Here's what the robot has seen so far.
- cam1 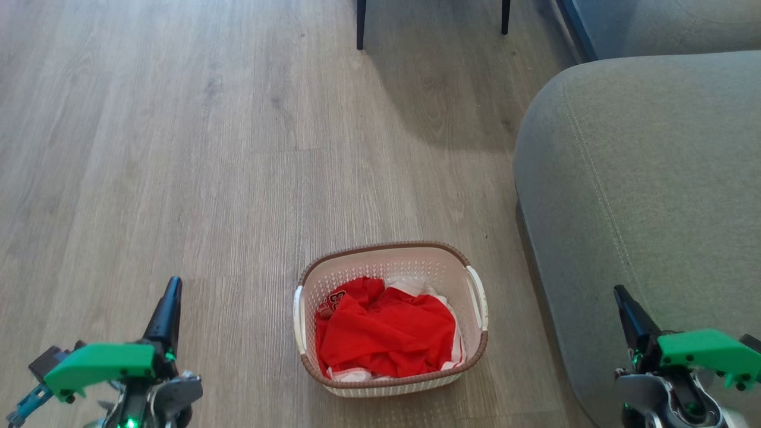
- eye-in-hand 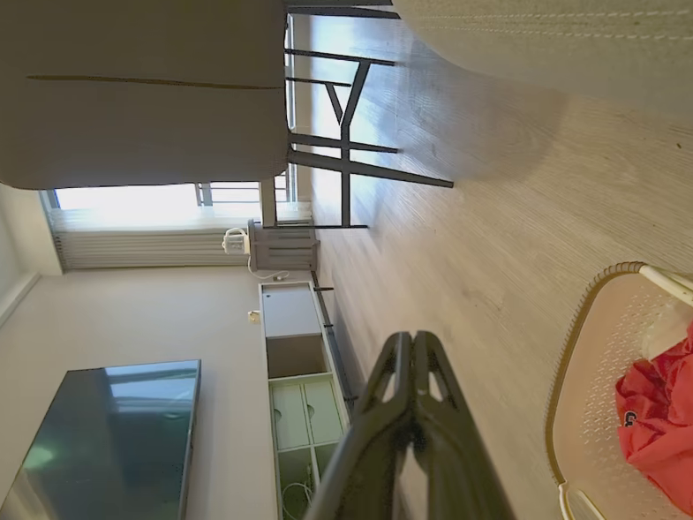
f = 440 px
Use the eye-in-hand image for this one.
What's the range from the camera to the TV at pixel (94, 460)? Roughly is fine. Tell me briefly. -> 2.1 metres from the camera.
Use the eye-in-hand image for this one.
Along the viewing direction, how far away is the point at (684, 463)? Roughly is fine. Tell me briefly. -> 0.4 metres from the camera.
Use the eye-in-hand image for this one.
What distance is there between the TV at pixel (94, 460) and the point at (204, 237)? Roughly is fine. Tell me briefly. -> About 1.9 metres.
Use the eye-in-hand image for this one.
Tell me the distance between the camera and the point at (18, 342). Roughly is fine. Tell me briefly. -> 3.0 metres.
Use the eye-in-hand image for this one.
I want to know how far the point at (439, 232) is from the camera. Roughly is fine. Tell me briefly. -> 1.2 metres, roughly.
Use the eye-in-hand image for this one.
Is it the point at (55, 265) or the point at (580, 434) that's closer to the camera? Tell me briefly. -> The point at (580, 434) sits closer.
